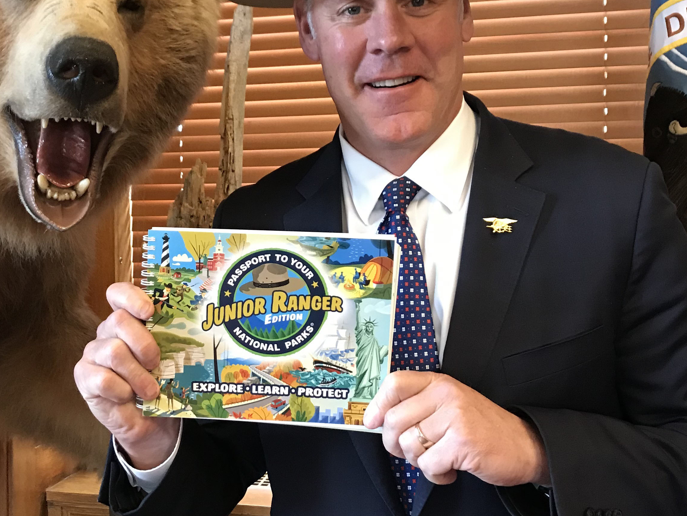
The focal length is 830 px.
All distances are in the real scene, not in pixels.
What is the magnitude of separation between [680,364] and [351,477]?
0.42 m

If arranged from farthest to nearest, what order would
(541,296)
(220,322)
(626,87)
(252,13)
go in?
(626,87), (252,13), (541,296), (220,322)

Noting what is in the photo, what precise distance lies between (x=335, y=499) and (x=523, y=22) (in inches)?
59.5

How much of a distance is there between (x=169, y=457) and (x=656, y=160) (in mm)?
1121

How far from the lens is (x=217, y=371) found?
0.89 metres

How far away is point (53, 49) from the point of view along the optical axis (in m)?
0.98

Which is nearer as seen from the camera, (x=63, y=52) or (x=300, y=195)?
(x=63, y=52)

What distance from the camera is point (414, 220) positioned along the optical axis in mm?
1113

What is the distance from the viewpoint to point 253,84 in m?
2.32

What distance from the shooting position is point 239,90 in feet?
5.39

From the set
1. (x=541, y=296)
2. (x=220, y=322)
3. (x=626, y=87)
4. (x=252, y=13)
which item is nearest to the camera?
(x=220, y=322)

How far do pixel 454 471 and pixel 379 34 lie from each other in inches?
21.0

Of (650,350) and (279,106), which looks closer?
(650,350)

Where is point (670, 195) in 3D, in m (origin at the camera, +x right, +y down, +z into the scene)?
(0.62, -0.12, 1.68)

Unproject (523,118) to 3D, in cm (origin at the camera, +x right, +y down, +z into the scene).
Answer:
(46, -36, 221)

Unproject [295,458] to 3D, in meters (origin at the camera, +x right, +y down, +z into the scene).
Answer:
(-0.07, 0.27, 1.13)

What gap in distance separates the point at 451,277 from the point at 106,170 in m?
0.52

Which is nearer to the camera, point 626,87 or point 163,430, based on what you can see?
point 163,430

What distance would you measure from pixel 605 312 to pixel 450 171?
257 millimetres

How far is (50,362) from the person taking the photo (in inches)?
58.5

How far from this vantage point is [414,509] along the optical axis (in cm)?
100

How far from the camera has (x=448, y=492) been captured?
1.02 meters

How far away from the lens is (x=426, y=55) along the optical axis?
1080mm
